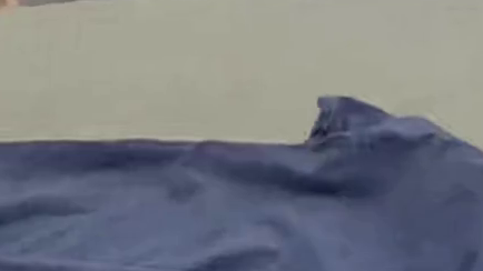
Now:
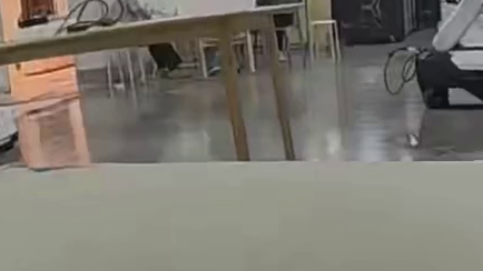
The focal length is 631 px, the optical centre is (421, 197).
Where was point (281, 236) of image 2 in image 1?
[172, 62]
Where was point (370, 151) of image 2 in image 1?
out of view
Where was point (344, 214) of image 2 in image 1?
[242, 39]
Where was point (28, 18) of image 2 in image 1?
out of view
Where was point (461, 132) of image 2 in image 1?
out of view
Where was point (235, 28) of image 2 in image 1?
out of view
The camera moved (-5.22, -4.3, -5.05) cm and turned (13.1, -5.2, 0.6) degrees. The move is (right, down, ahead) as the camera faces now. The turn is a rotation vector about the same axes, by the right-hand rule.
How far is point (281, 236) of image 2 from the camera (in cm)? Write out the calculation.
In image 1: (172, 62)
Lens distortion: too large to triangulate
Estimated depth: about 81.2 cm
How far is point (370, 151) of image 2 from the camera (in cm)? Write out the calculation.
In image 1: out of view, so can't triangulate
Estimated depth: about 315.4 cm
